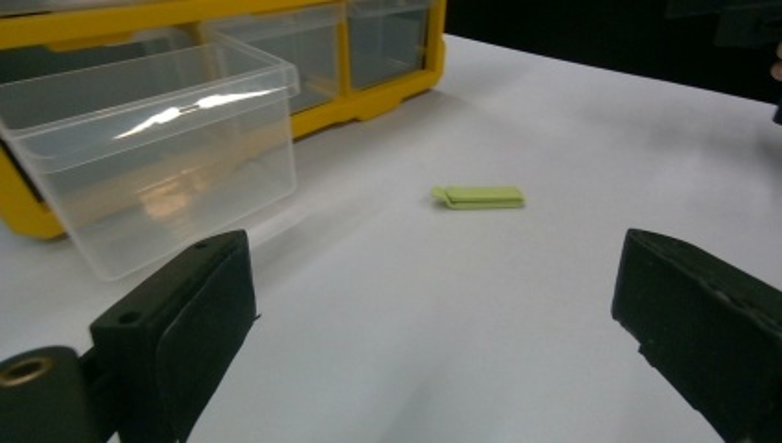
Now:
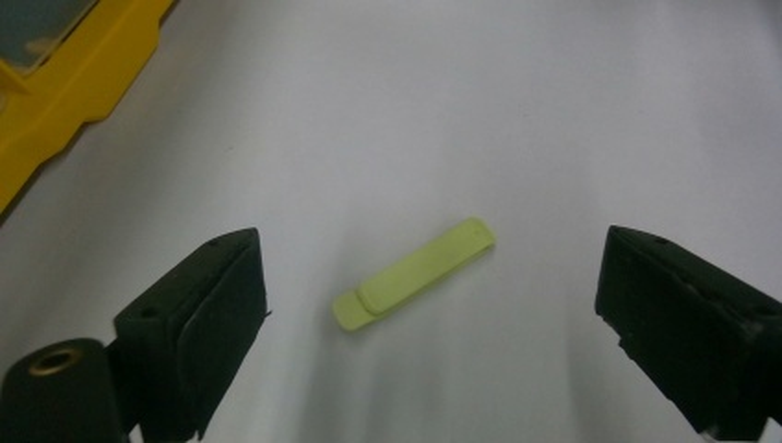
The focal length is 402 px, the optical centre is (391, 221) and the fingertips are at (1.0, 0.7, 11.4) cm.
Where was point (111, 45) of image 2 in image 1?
[381, 95]
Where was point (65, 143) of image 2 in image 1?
[345, 119]
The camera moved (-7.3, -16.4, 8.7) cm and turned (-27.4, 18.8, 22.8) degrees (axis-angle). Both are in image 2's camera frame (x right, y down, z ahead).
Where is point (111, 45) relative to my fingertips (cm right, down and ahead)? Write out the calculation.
Match in image 1: (381, 95)
Lens distortion: small
Without the rotation = (381, 95) rotated by (27.4, -18.8, -22.8) degrees = (90, -149)
Shift in y = -149 - 45 = -194 px
Pixels from centre = -149 - 221 = -370 px
Depth = (focal length * move down - pixels from centre * move ahead) / shift = (402 * (-16.4) - (-370) * 8.7) / (-194) = (-6592.8 - (-3219)) / (-194) = -3373.8 / (-194) = 17.4 cm
Right of the camera ≈ -12.3 cm
Down from the camera ≈ -7.7 cm
From the fingertips = (right, down, depth) - fingertips = (-12.3, -7.7, 17.4) - (1.0, 0.7, 11.4) = (-13.3, -8.4, 6.0) cm
Between the fingers? no
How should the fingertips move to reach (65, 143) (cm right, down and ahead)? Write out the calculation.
Match in image 1: (345, 119)
Lens distortion: small
Without the rotation = (345, 119) rotated by (27.4, -18.8, -22.8) degrees = (59, -91)
Shift in y = -91 - 143 = -234 px
Pixels from centre = -91 - 221 = -312 px
Depth = (focal length * move down - pixels from centre * move ahead) / shift = (402 * (-16.4) - (-312) * 8.7) / (-234) = (-6592.8 - (-2714.4)) / (-234) = -3878.4 / (-234) = 16.6 cm
Right of the camera ≈ -13.6 cm
Down from the camera ≈ -3.3 cm
From the fingertips = (right, down, depth) - fingertips = (-13.6, -3.3, 16.6) - (1.0, 0.7, 11.4) = (-14.6, -4.0, 5.2) cm
Between the fingers? no
